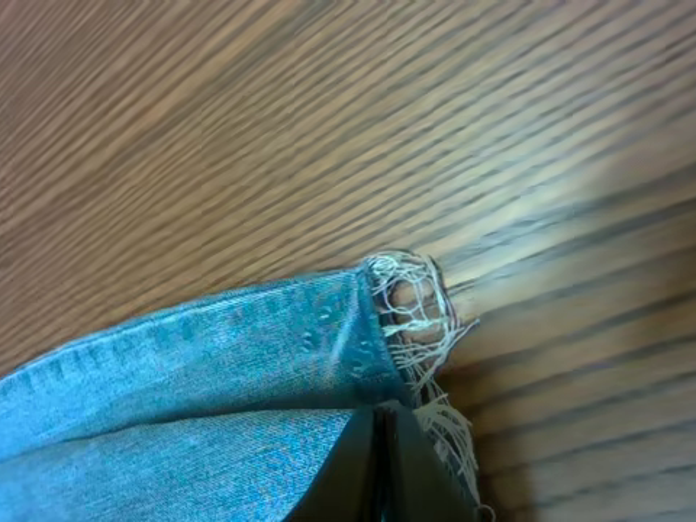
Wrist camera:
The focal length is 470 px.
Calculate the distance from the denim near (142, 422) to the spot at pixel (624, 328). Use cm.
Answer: It comes to 17.3cm.
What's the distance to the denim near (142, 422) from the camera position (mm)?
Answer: 189mm or so.
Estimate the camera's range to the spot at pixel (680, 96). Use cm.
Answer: Close to 9.8cm.
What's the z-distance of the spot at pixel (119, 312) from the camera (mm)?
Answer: Close to 198mm.
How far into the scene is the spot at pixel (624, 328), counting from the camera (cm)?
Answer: Estimated at 10.9cm.
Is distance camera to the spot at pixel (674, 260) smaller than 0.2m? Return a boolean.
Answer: true
